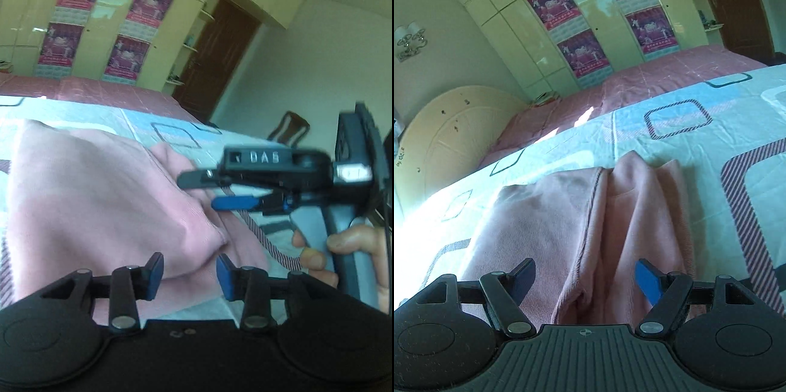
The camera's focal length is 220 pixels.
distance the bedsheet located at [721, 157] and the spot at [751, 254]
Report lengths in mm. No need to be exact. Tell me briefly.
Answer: They're about 134 mm apart.
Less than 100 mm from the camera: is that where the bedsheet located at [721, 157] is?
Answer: nope
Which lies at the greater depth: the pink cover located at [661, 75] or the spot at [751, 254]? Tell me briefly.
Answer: The pink cover located at [661, 75] is more distant.
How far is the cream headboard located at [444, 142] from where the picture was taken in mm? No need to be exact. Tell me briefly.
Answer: 1205 mm from the camera.
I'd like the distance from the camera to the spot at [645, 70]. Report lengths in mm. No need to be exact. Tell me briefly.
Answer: Close to 1349 mm.
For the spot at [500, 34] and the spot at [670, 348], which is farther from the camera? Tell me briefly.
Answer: The spot at [500, 34].
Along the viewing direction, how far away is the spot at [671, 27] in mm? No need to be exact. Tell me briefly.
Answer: Around 1648 mm.
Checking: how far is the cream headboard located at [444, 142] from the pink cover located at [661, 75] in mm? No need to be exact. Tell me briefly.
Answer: I get 1399 mm.
